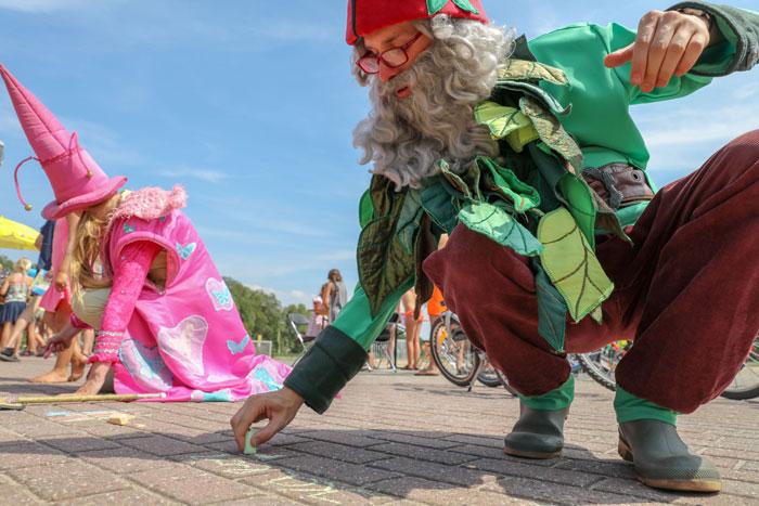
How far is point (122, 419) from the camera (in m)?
2.533
